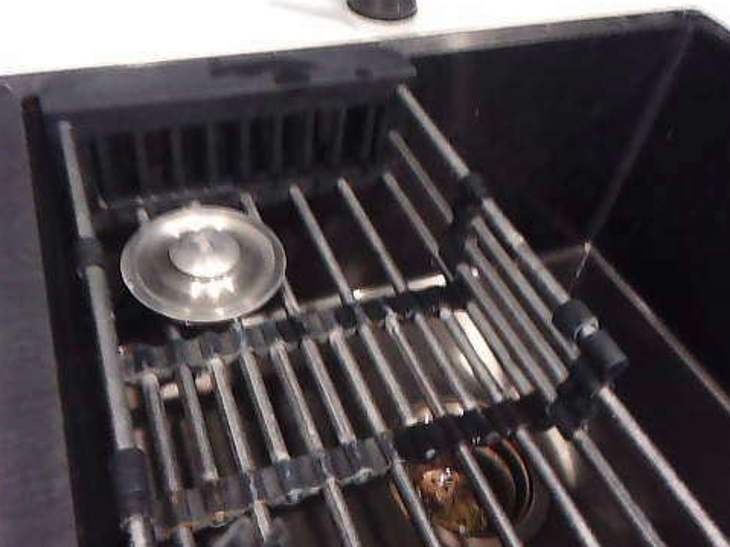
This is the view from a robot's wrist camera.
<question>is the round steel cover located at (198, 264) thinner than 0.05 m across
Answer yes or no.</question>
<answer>no</answer>
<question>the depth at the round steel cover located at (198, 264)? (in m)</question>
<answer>0.36</answer>
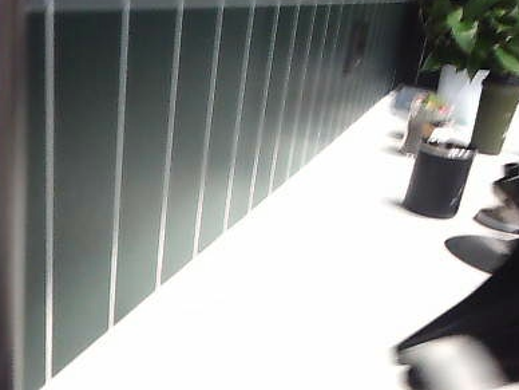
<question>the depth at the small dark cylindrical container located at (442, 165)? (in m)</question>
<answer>0.90</answer>
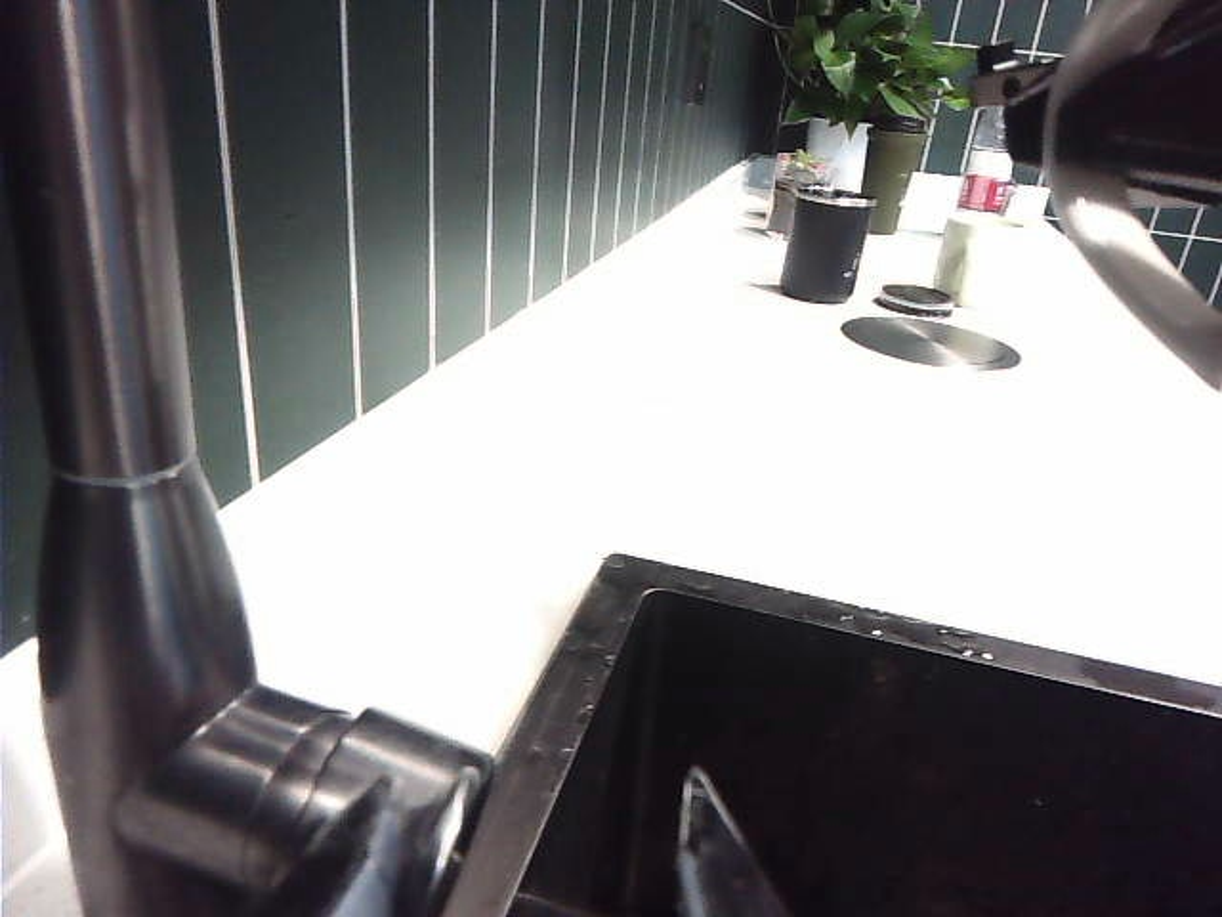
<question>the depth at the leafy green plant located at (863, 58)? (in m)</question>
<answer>1.52</answer>
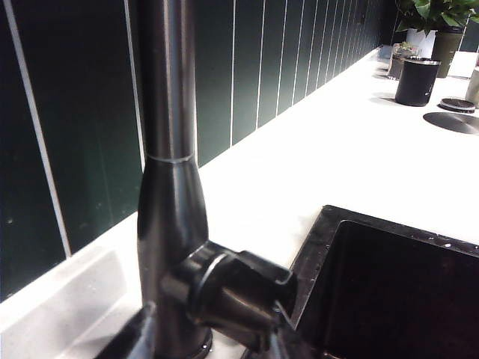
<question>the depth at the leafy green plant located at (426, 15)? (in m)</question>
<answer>1.39</answer>
